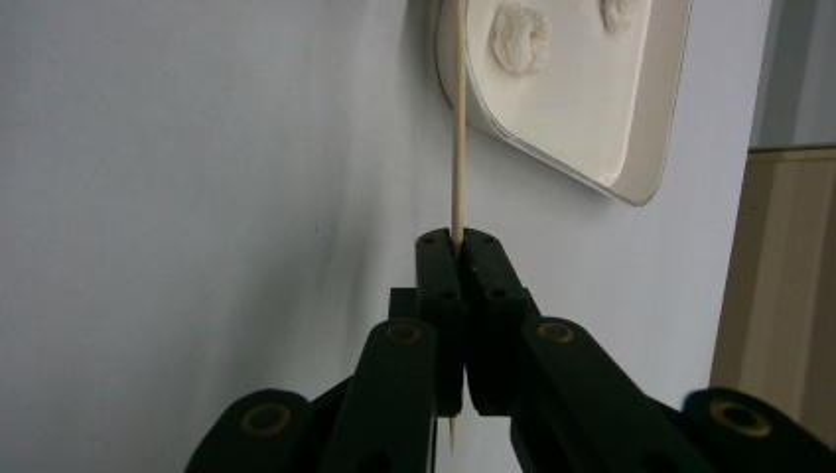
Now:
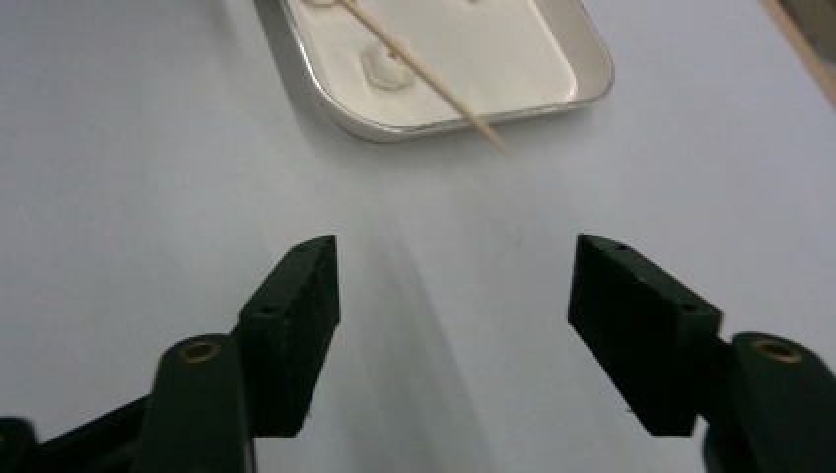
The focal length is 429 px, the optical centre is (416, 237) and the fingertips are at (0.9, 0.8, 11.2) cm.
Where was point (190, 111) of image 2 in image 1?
out of view
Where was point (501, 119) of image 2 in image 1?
[573, 176]
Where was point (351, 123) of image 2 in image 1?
[470, 97]
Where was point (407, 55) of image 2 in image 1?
[541, 46]
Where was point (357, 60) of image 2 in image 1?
[493, 11]
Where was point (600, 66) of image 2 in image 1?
[650, 175]
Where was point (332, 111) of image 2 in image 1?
[460, 73]
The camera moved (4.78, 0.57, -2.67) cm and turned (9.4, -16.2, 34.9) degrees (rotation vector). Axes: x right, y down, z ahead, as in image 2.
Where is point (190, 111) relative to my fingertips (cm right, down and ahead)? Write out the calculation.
Same point in image 1: out of view, so can't triangulate
Depth ~ 14.5 cm
Right of the camera = (x - centre x) * depth / focal length = (190 - 416) * 14.5 / 429 = -7.6 cm
Down from the camera = (y - centre y) * depth / focal length = (111 - 237) * 14.5 / 429 = -4.3 cm
From the fingertips = (right, down, depth) - fingertips = (-7.6, -4.3, 14.5) - (0.9, 0.8, 11.2) = (-8.5, -5.1, 3.3) cm
Between the fingers? no
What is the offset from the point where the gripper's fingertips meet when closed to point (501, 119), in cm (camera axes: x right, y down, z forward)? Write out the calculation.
Same point in image 1: (573, 176)
Lens distortion: small
With the camera's turn undone = (573, 176) rotated by (-9.4, 16.2, -34.9) degrees = (662, 114)
Parallax in x = 662 - 501 = 161 px
Pixels from centre = 662 - 416 = 246 px
Depth = (focal length * move right - pixels from centre * move ahead) / parallax = (429 * 4.78 - 246 * (-2.67)) / 161 = (2050.62 - (-656.82)) / 161 = 2707.44 / 161 = 16.8 cm
Right of the camera = (x - centre x) * depth / focal length = (501 - 416) * 16.8 / 429 = 3.3 cm
Down from the camera = (y - centre y) * depth / focal length = (119 - 237) * 16.8 / 429 = -4.6 cm
From the fingertips = (right, down, depth) - fingertips = (3.3, -4.6, 16.8) - (0.9, 0.8, 11.2) = (2.4, -5.4, 5.6) cm
Between the fingers? no
